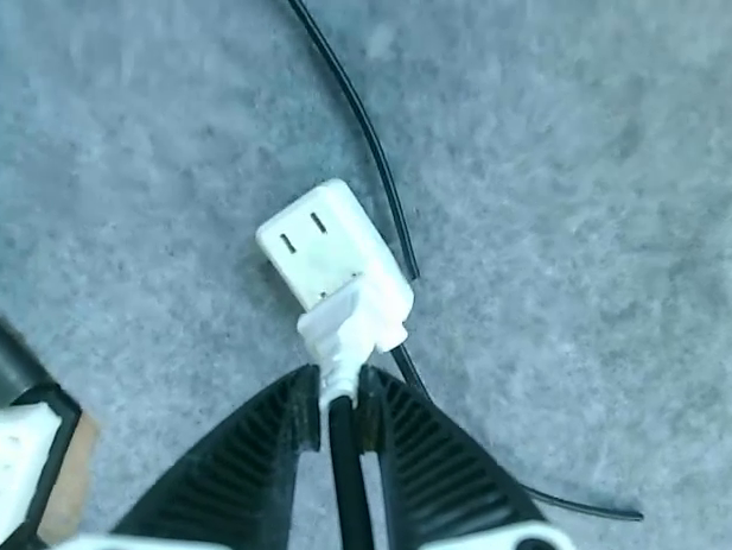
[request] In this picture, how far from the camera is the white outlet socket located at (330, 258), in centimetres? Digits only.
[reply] 16.2
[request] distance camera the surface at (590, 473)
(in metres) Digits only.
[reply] 0.201
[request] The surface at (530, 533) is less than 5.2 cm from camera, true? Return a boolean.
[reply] false
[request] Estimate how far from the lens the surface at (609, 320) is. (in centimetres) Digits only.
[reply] 18.6
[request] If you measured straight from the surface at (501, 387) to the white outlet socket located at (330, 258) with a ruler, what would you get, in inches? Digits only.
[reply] 3.2
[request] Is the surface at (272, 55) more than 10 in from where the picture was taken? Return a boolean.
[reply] false
